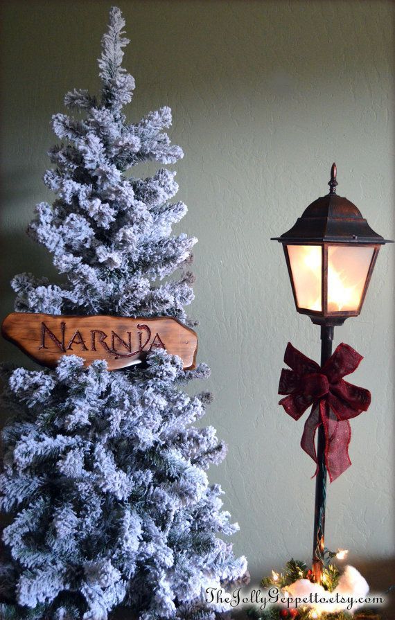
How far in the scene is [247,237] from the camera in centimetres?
151

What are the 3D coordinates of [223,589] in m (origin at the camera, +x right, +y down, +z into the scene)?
(0.06, 0.64, 1.22)

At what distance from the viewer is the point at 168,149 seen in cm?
119

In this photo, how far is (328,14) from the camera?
1.48 m

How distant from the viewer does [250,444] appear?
5.05 ft

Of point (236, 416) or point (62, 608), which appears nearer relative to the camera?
point (62, 608)

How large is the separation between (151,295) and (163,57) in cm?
73

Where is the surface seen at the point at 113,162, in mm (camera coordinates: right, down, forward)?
(-190, -335, 1207)

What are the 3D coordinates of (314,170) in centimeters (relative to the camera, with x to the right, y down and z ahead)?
(33, -40, 151)

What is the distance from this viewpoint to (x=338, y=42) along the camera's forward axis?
1.49 m

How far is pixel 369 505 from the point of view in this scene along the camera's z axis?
1546mm

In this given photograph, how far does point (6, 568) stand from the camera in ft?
3.82

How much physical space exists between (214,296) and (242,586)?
29.8 inches

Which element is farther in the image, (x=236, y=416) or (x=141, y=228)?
(x=236, y=416)

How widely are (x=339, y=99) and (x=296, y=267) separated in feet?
2.05

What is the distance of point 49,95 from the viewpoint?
4.82ft

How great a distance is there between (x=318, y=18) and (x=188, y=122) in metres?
0.47

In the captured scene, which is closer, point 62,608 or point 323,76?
point 62,608

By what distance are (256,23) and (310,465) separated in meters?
1.26

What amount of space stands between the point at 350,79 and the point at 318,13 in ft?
0.67

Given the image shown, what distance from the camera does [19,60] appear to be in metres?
1.46
